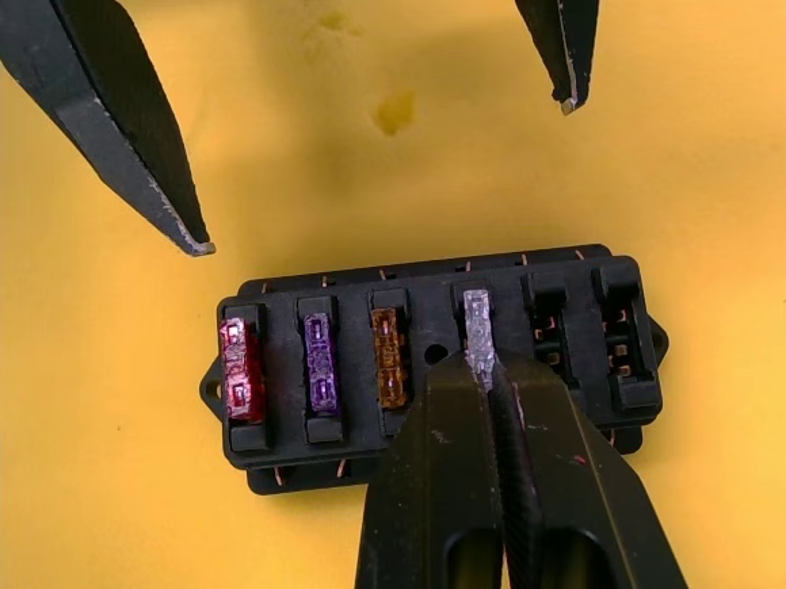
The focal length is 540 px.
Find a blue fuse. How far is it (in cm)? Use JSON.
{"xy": [317, 328], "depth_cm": 10.6}
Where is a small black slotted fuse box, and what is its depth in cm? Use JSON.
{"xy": [320, 364], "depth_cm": 10.4}
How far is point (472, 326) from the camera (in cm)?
10.4
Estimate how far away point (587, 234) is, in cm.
13.6
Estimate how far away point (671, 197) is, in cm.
13.8
